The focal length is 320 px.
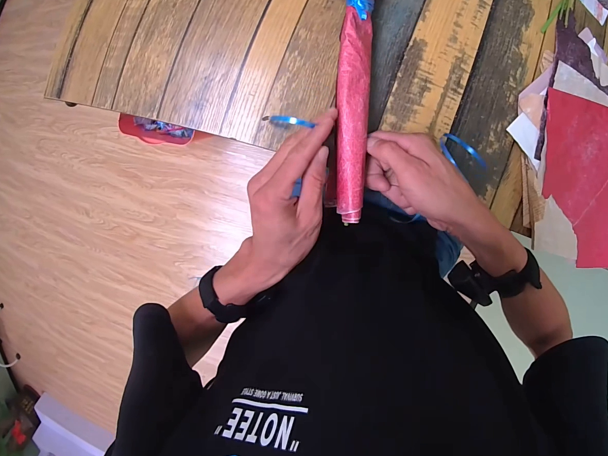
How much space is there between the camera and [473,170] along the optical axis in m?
0.329

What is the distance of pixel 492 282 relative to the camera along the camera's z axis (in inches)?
12.07

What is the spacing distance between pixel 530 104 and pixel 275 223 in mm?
328

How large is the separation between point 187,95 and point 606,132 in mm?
565

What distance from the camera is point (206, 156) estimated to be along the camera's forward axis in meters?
1.087

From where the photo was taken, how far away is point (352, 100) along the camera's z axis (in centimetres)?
27.6

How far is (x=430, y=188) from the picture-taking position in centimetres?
25.5

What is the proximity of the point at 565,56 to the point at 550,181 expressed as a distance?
6.93 inches

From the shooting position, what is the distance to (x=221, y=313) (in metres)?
0.332

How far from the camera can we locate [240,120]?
328mm

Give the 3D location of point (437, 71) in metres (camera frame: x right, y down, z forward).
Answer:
(0.141, -0.177, 0.301)

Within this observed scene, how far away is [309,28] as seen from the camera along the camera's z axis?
0.974 ft

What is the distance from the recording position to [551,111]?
0.946 feet

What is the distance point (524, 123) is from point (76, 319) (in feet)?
6.115

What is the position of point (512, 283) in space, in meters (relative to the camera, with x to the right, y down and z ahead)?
(0.221, 0.061, 0.285)

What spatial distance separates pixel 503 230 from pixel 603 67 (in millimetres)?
336

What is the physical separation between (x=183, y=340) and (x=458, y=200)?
0.331 metres

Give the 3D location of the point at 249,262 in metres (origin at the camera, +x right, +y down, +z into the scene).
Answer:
(-0.054, 0.033, 0.309)
